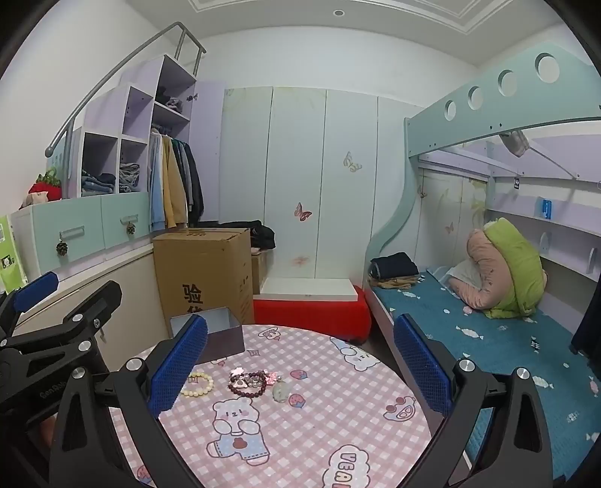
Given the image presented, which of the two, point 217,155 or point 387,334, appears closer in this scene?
point 387,334

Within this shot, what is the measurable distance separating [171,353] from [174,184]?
4.443 ft

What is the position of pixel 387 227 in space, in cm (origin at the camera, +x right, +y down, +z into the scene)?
(64.5, -18.0, 165.4)

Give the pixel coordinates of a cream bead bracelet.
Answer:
(197, 384)

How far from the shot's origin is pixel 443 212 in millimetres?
1630

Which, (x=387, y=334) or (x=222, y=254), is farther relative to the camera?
(x=387, y=334)

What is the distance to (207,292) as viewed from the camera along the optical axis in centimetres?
102.9

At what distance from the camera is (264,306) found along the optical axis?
1.427 metres

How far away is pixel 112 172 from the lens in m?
0.779

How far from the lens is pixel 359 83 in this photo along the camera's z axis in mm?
1415

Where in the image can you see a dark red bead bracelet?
[248, 384]

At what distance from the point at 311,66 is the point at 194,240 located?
1.557 m

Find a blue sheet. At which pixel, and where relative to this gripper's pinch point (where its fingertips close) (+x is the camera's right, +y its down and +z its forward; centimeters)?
(488, 338), offset (94.2, 40.1, 69.6)

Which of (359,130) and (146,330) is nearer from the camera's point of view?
(146,330)

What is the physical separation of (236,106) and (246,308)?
4.714 ft

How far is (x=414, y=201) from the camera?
160.1cm

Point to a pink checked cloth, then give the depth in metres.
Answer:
(338, 413), 0.300 metres

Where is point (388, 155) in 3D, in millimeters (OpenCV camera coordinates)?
(652, -722, 1548)

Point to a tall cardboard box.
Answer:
[205,278]

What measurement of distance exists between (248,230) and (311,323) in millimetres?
715

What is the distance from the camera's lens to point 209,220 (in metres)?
1.600

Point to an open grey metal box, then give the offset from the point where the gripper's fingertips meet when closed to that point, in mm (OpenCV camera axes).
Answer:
[222,336], offset (-157, 130, 288)

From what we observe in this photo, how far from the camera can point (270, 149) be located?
154.9cm
